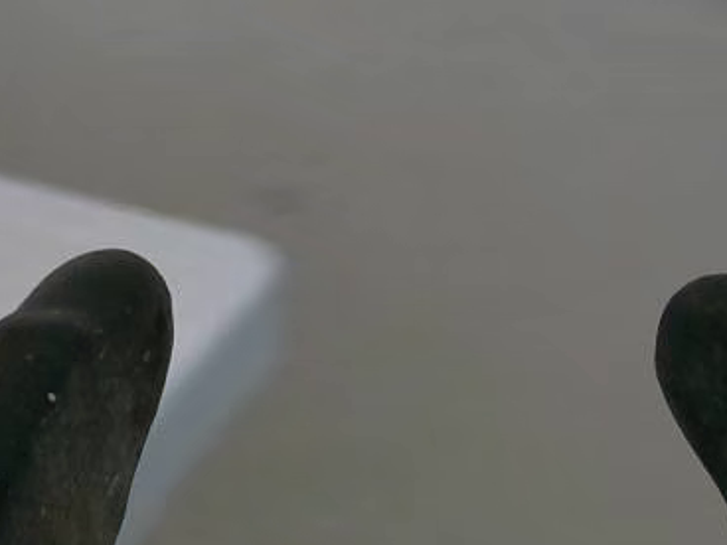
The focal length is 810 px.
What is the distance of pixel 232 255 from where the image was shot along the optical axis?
31.0 centimetres

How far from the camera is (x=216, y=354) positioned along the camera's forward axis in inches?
10.39

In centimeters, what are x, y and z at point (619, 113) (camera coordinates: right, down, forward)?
(11.2, -7.0, 35.1)

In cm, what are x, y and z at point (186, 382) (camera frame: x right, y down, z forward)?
(-5.3, 3.3, 24.6)

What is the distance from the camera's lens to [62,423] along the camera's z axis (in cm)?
6.8

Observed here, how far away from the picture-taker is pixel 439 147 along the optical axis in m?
0.384

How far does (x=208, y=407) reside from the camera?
0.261 meters

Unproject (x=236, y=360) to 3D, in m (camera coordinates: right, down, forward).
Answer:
(-0.043, 0.030, 0.278)

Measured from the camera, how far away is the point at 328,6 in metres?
0.371

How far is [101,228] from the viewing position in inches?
12.39

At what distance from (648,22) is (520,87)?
0.060m

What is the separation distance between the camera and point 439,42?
0.362 meters

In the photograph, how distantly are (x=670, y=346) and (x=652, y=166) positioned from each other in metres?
0.277

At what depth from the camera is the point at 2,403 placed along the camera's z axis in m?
0.066

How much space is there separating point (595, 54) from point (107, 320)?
307mm
